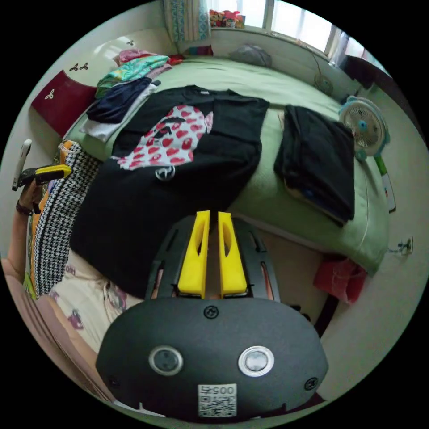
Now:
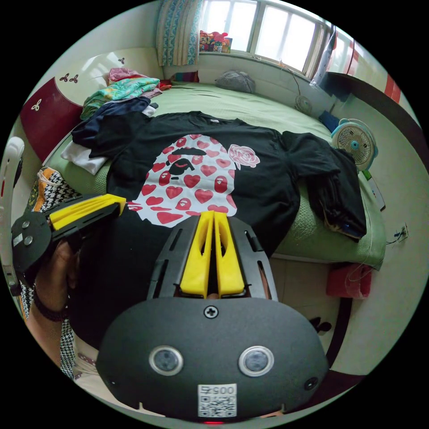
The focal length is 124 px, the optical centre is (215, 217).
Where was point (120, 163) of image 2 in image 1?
[123, 134]
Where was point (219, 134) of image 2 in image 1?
[204, 104]
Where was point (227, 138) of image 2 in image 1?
[211, 108]
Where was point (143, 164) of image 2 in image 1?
[139, 133]
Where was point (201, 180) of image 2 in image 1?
[173, 142]
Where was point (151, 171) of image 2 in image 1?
[142, 137]
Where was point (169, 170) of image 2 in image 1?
[154, 135]
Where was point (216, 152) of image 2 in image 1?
[194, 119]
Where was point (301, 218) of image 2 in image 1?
[260, 177]
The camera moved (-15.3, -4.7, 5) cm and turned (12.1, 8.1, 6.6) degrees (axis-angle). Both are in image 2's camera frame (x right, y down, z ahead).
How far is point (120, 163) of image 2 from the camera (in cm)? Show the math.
In image 1: (123, 134)
Lens distortion: too large to triangulate
Depth by eye ≈ 28.5 cm
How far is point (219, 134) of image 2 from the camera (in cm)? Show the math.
In image 1: (204, 104)
Lens distortion: too large to triangulate
Depth by eye ≈ 35.8 cm
